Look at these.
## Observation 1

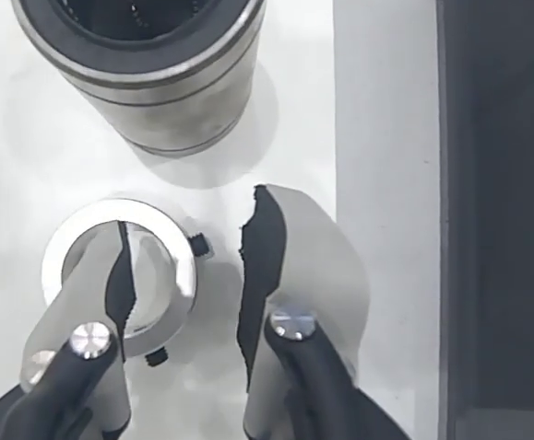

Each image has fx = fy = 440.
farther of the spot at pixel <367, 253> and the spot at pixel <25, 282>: The spot at pixel <367, 253>
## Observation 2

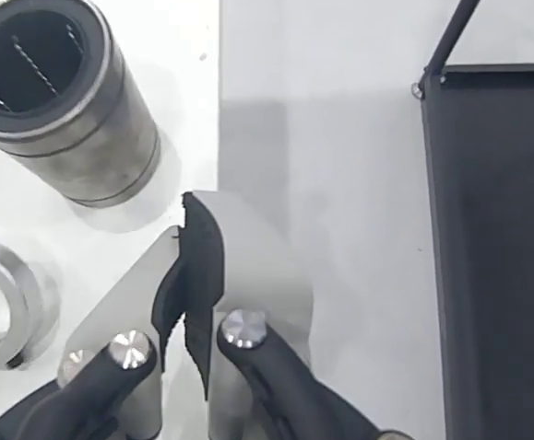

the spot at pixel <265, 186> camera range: 83.3 cm
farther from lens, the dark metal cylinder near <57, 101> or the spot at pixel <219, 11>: The spot at pixel <219, 11>
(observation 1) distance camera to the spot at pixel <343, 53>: 79.4 cm
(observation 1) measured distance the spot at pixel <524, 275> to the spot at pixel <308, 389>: 75.8 cm
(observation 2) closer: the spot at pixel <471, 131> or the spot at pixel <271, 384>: The spot at pixel <271, 384>
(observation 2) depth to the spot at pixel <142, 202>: 17.9 cm
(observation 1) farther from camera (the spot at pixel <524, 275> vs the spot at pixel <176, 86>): The spot at pixel <524, 275>
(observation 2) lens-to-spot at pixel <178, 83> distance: 19.2 cm
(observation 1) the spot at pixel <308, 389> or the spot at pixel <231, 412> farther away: The spot at pixel <231, 412>
